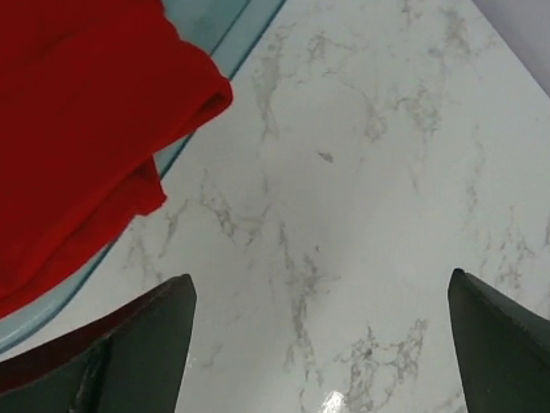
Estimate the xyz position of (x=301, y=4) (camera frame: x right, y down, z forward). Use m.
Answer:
(0.017, -0.129, 0.331)

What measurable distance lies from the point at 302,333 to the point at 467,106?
0.213 metres

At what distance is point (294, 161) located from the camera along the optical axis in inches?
13.21

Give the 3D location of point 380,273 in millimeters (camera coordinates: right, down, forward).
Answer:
(76, 48, 365)

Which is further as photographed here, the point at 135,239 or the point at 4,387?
the point at 135,239

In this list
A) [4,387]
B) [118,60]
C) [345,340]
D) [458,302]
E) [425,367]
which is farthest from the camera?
[425,367]

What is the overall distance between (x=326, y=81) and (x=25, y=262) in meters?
0.211

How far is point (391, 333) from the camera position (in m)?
0.372

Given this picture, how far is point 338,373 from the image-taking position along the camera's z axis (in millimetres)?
357

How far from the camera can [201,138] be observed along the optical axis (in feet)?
1.024

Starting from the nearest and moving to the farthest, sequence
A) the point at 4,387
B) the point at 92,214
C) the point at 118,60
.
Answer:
1. the point at 4,387
2. the point at 92,214
3. the point at 118,60

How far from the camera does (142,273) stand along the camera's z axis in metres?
0.304

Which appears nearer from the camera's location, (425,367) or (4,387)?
(4,387)

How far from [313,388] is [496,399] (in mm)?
263

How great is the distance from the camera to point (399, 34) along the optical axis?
1.179 feet

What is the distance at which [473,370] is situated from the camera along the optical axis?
12.1 cm

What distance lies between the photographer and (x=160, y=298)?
0.405 feet

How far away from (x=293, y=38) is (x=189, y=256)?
15.1 centimetres

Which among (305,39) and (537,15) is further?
(537,15)

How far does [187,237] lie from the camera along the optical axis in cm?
31.3

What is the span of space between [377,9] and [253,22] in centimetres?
9.2

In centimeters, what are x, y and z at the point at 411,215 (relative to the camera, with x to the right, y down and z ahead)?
(10.1, 0.7, 37.2)

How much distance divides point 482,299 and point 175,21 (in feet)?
0.819
